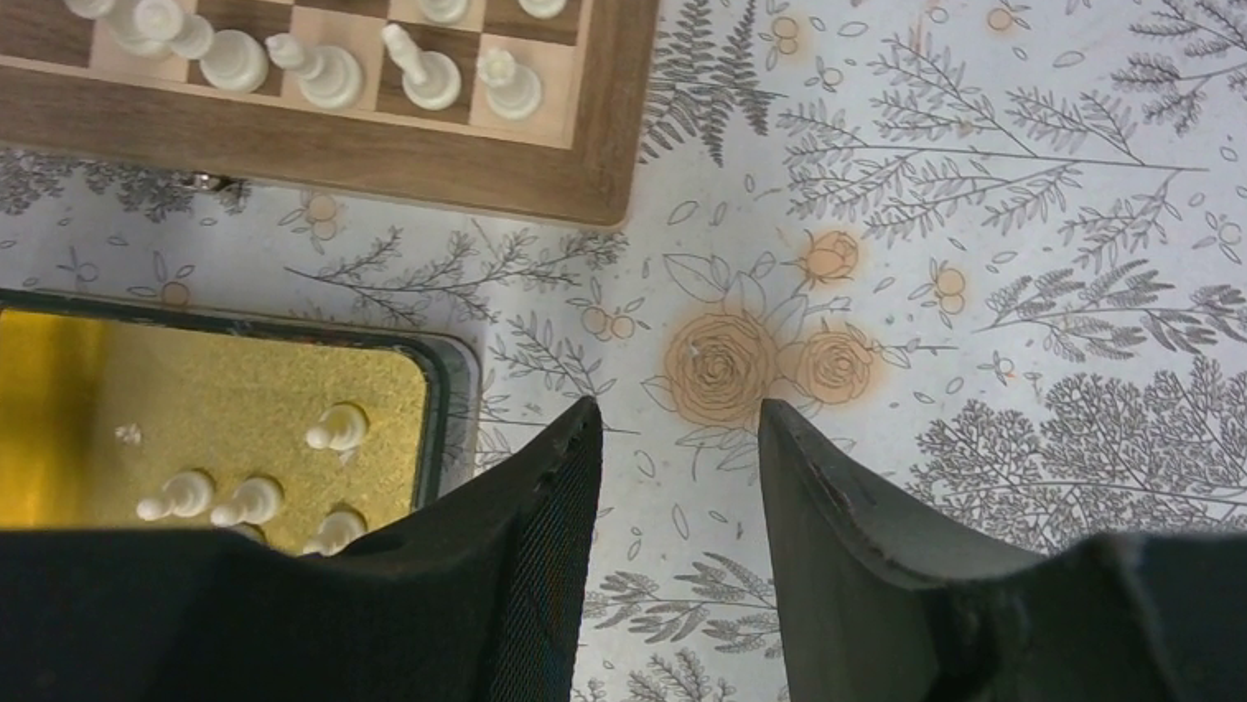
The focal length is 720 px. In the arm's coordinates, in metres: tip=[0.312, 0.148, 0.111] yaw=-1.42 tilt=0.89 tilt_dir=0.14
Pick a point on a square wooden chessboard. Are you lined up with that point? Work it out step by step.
Square wooden chessboard: at (79, 98)
Where the gripper would land if lowered vertically: (681, 383)
Gap right in the image ≈ -0.193 m
Gap up in the image ≈ 0.094 m
Image right, in the arm's axes = (cos(yaw), sin(yaw)) = (cos(-1.42), sin(-1.42)) = (0.150, -0.989)
Image up, in the arm's axes = (-sin(yaw), cos(yaw)) = (0.989, 0.150)
Move = gap right · image right + gap up · image up = -0.193 · (0.150, -0.989) + 0.094 · (0.989, 0.150) = (0.064, 0.205) m
New position = tip + move = (0.312, 0.148) + (0.064, 0.205) = (0.376, 0.353) m
Length of the move = √(0.064² + 0.205²) = 0.215 m
Lined up (within 0.02 m)? 0.215 ≥ 0.02, so no
